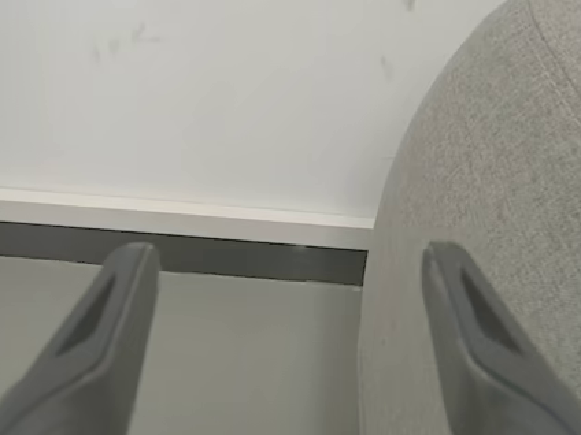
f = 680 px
how far behind the point at (466,196), depth-wise, is the point at (425,67)? In centimeters, please. Roughly is fine. Just the number.

23

Nearer to camera: the point at (544,118), or the point at (81,138)?

point at (544,118)

Please tell me whether the point at (374,33) or the point at (141,194) is farther from the camera.

point at (141,194)

Where along the depth axis is the point at (540,285), counting from the camera? In centimeters, please. Roughly is fine. Just the number.

17

If I drew a straight line from the point at (374,33) to the point at (81,138), how long would it be? In centimeters, please. Roughly is fine. Just the number.

23

